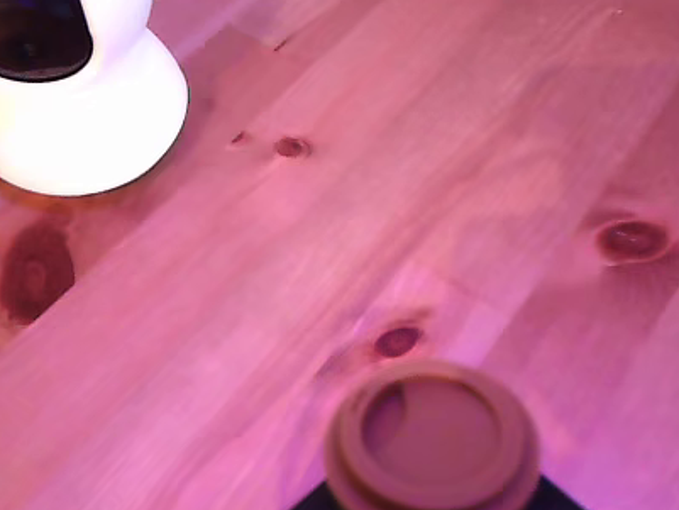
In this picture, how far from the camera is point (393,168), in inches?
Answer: 12.8 inches
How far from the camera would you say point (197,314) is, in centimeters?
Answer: 28.3 centimeters
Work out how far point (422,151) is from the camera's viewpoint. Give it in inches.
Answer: 13.0 inches
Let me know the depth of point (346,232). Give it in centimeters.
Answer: 30.5 centimeters
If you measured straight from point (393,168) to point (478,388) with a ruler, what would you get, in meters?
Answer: 0.234 meters
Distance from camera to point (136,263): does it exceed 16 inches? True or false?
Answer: False
